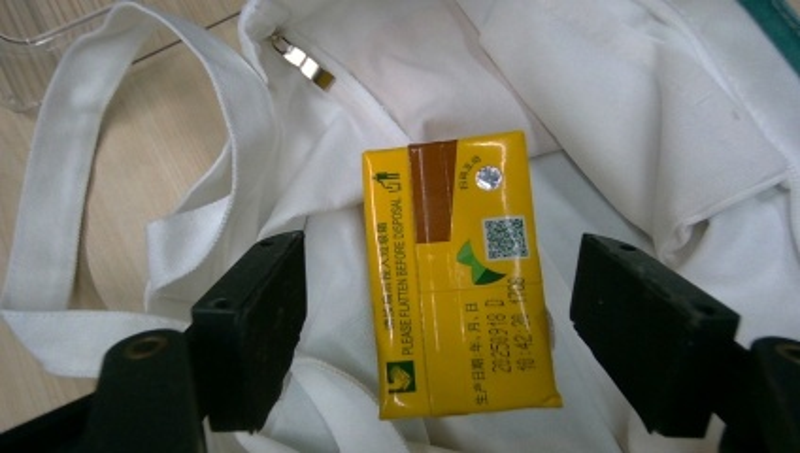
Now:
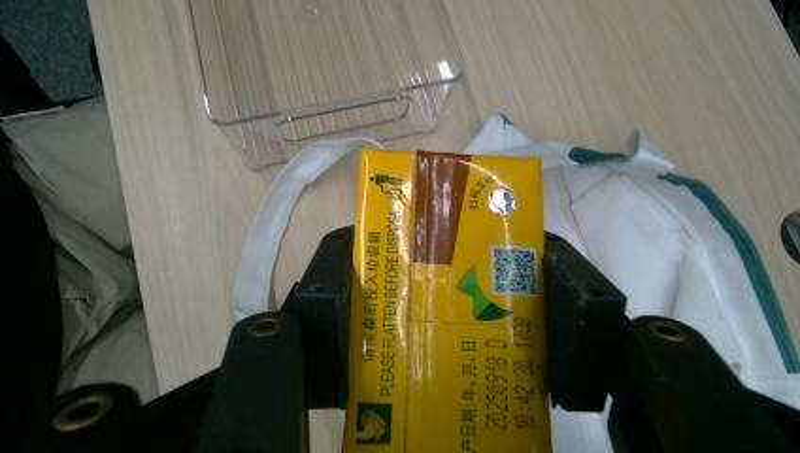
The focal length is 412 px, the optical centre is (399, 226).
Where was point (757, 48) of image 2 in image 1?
out of view
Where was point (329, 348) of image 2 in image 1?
on the gripper
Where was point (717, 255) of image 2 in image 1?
[712, 30]
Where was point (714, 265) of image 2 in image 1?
[709, 47]
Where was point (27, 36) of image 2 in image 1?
out of view
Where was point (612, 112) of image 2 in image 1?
out of view
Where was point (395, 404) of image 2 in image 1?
moved
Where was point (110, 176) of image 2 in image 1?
out of view
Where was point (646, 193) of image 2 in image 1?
out of view
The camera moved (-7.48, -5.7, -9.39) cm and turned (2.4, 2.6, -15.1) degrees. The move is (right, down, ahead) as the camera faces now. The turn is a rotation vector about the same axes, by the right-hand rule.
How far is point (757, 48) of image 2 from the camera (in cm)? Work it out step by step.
In image 1: out of view, so can't triangulate
Depth: about 37.9 cm
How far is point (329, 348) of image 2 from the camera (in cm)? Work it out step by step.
In image 1: it moves with the camera, so can't triangulate
Depth: about 7.2 cm
